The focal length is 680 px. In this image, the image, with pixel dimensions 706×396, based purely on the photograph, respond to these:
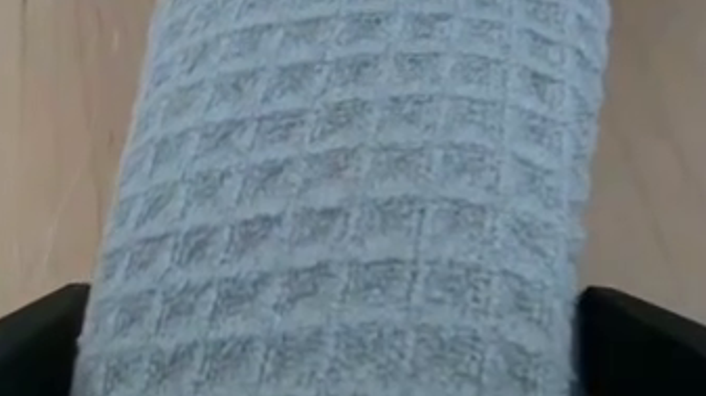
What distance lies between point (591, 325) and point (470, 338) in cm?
3.0

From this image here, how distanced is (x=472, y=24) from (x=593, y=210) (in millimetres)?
33

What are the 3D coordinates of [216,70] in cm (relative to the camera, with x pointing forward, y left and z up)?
(9.0, 1.8, 1.7)

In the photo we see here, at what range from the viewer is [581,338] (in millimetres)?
100

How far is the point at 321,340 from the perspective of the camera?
0.077 meters

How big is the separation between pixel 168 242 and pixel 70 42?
46 mm

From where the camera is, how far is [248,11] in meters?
0.093

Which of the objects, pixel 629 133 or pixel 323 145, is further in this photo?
pixel 629 133

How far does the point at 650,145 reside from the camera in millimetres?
105

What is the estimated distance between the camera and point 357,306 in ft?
0.257

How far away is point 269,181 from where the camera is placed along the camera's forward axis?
0.274ft

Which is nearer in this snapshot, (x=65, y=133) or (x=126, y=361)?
(x=126, y=361)

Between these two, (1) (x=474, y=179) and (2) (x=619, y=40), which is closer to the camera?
(1) (x=474, y=179)

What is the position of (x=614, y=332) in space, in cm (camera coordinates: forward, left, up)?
(9.9, -3.6, -1.9)

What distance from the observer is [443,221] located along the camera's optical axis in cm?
8.3

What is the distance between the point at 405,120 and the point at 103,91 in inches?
1.98

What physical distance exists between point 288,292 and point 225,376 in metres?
0.012

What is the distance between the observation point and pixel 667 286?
3.87 inches

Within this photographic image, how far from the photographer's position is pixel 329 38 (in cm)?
9.1

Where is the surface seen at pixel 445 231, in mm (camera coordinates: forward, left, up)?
(83, -11, -4)

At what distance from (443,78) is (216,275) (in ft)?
0.127
